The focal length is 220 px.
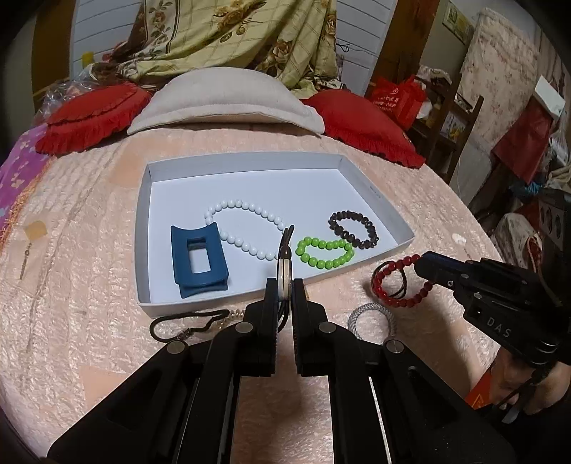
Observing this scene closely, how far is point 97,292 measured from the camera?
15.9 cm

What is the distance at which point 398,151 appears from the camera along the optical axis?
51.3 cm

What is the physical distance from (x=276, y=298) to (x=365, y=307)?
0.16 m

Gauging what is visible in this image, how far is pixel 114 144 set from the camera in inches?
12.69

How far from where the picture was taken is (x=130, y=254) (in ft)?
0.65

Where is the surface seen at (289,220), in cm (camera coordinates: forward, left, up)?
(28.0, -0.8, 1.8)

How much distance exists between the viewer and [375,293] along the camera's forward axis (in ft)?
0.71

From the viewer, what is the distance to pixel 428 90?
85.6 centimetres

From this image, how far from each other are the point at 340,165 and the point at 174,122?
0.35m

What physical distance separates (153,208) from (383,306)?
304 mm

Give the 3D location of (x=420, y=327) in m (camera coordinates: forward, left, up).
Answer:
(0.211, -0.168, -0.114)

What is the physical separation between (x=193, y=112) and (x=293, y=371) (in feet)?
1.50

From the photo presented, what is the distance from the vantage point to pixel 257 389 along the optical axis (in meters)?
0.15

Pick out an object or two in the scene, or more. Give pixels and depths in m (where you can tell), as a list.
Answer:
- clasp [189, 321]: 0.173 m
- pale disc pendant [286, 275]
- silver coil band [371, 318]
- red bracelet [375, 282]
- white tray [143, 228]: 0.207 m
- beige pillow [228, 96]: 0.379 m

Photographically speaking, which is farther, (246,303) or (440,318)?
(440,318)

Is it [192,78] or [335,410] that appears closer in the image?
[335,410]

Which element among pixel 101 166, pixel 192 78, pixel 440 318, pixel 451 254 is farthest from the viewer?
pixel 192 78

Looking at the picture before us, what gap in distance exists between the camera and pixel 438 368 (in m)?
0.18
